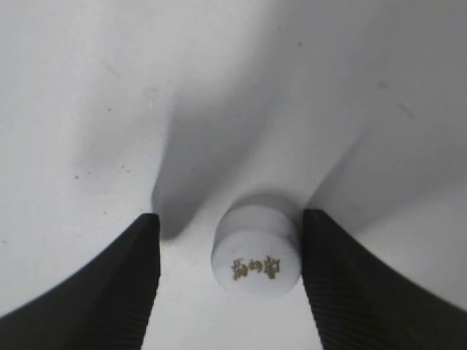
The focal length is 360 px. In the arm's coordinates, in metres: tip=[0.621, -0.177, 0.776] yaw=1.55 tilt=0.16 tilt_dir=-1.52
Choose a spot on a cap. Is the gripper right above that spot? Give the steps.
Cap: at (257, 255)
Spot straight below the gripper: (231, 236)
Offset right in the picture ~ 0.010 m
Offset up in the picture ~ 0.003 m
Picture right, in the arm's axes = (cos(yaw), sin(yaw)) = (cos(1.55), sin(1.55)) = (0.021, 1.000)
Picture up, in the arm's axes = (-sin(yaw), cos(yaw)) = (-1.000, 0.021)
Move = offset right * picture right + offset up * picture up = 0.010 * (0.021, 1.000) + 0.003 * (-1.000, 0.021) = (-0.003, 0.010) m
Target = tip + move = (0.621, -0.177) + (-0.003, 0.010) = (0.618, -0.167) m
Length of the move = sqrt((-0.003)**2 + 0.010**2) = 0.010 m
Lined up (within 0.02 m)? 0.010 < 0.02, so yes
